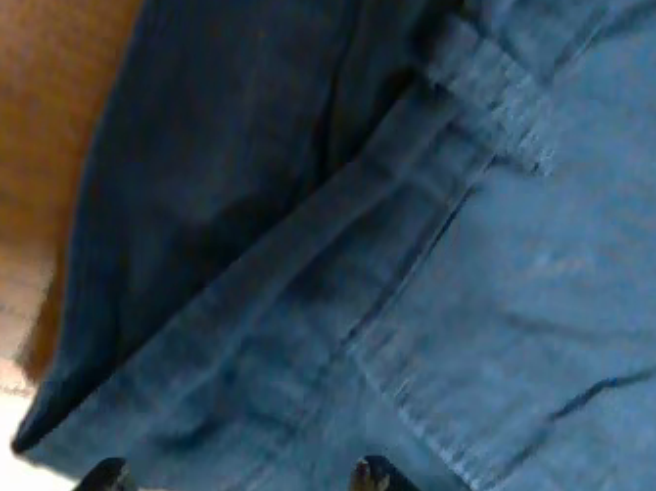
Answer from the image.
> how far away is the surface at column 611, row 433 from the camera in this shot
The depth is 18.5 centimeters.
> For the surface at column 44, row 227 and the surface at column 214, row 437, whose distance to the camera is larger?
Probably the surface at column 214, row 437.
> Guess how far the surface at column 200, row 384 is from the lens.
That's 13.1 centimeters.
